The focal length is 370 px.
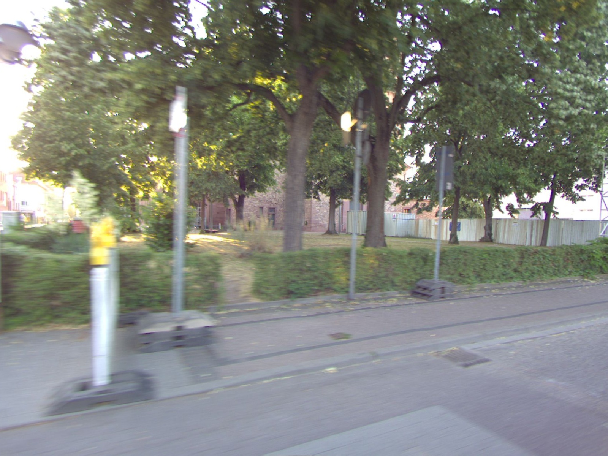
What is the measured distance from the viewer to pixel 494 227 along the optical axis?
3177cm

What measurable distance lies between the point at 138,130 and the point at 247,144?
19.8ft

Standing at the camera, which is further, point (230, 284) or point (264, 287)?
point (230, 284)

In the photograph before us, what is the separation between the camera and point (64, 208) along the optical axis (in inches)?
255

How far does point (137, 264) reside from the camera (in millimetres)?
5477

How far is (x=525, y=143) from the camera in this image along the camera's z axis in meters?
14.3

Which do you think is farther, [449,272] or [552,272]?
[552,272]

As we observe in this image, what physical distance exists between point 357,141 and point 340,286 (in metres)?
2.72

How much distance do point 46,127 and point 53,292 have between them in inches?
576

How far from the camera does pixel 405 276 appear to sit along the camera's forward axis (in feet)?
26.9

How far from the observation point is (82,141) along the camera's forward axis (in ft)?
60.2

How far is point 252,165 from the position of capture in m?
37.5

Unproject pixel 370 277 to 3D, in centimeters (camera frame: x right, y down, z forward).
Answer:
(138, 100, 776)

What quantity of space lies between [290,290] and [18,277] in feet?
13.4

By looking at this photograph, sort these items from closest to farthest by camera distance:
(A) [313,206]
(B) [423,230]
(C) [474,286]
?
(C) [474,286], (B) [423,230], (A) [313,206]

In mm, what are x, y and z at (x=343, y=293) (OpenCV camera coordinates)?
(766, 1228, 7255)

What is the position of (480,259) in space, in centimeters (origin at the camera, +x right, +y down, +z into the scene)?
(437, 75, 932)

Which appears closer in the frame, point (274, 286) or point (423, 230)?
point (274, 286)

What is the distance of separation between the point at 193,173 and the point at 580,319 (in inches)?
1042

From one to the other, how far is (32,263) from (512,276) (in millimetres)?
10331

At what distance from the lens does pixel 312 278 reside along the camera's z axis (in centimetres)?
705

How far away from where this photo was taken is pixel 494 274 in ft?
31.3

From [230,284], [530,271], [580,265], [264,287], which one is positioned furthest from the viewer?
[580,265]
